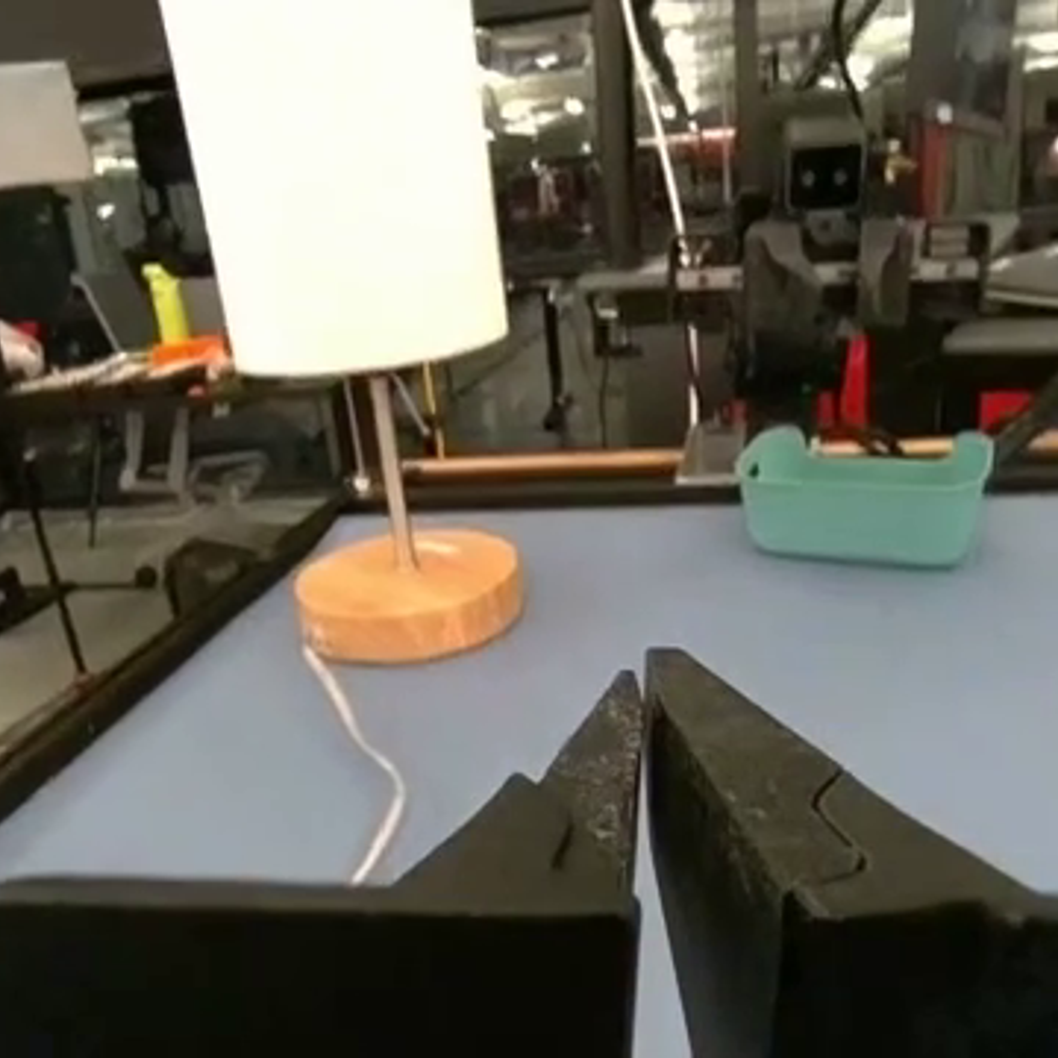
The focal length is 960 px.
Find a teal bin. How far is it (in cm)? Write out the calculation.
Pixel: (839, 509)
Edge pixels: (741, 493), (981, 500)
Size in pixels = √((981 - 741)² + (500 - 493)²) = 240 px
True size ≈ 14.7 cm
Distance from the camera = focal length · true size / size in pixels = 960 · 14.7 / 240 = 58.8 cm
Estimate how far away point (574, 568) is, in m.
0.661
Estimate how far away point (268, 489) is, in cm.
348.4
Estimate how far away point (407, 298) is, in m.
0.488
